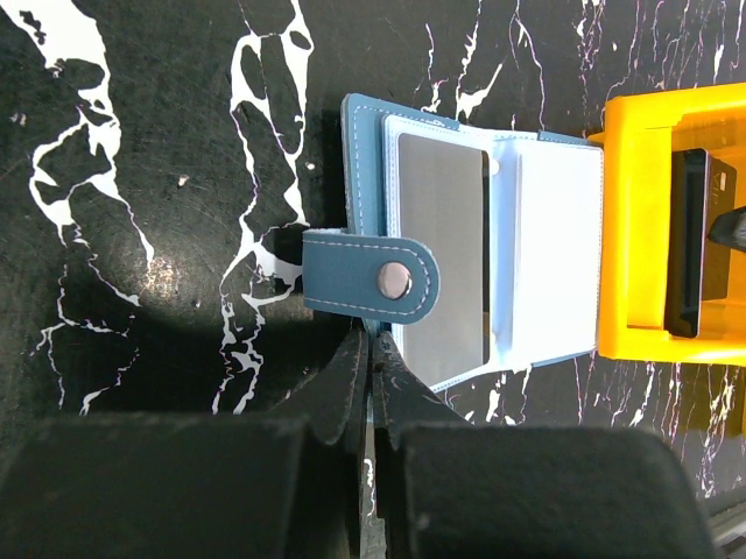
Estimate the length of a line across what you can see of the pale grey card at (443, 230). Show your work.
Physical size ≈ 8.5 cm
Opposite edges: (443, 142), (443, 380)
Size in the image = 380 − 142 = 238 px
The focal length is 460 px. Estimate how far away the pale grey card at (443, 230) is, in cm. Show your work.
Depth = focal length × physical size ÷ size in the image = 460 × 8.5 ÷ 238 = 16.4 cm
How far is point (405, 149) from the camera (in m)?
0.14
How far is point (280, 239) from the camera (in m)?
0.14
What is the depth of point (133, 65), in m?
0.11
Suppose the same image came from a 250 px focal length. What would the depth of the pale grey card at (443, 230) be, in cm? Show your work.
Depth = focal length × physical size ÷ size in the image = 250 × 8.5 ÷ 238 = 8.9 cm
